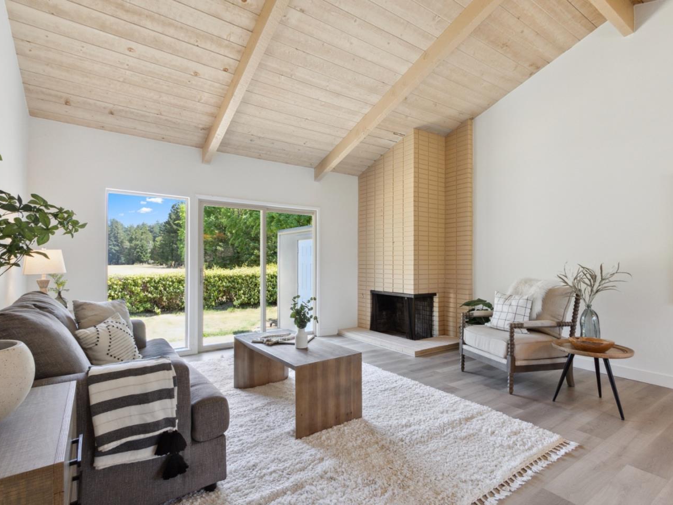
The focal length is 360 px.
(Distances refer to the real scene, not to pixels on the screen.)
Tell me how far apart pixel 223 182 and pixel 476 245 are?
3.57 metres

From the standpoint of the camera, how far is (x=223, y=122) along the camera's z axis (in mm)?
3896

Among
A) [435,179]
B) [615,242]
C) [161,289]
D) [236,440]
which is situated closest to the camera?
[236,440]

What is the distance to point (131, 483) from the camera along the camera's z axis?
63.4 inches

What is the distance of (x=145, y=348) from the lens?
9.74 feet

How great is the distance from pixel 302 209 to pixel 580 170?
358 centimetres

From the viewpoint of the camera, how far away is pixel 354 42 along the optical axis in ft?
11.5

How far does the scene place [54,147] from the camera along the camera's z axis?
3.74 m

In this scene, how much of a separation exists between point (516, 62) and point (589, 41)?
74 cm

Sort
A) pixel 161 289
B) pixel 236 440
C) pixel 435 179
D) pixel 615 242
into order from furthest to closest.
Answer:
pixel 435 179, pixel 161 289, pixel 615 242, pixel 236 440

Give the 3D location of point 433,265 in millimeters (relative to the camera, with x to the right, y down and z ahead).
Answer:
(1413, 186, 5239)

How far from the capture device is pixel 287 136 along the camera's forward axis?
15.5 ft

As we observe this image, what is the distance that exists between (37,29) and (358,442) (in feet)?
12.9

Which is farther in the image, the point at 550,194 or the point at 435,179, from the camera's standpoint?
the point at 435,179

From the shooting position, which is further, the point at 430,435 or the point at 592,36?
the point at 592,36

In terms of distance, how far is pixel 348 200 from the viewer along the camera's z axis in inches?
236

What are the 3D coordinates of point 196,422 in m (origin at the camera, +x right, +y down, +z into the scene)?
(-0.68, 0.82, 1.76)

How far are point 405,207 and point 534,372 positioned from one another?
2.61m

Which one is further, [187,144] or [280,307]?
[280,307]

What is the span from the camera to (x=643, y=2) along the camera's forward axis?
353 centimetres

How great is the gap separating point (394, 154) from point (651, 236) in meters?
3.20

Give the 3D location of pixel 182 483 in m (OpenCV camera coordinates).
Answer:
(-0.73, 1.10, 1.73)

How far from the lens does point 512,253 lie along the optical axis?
15.2 feet
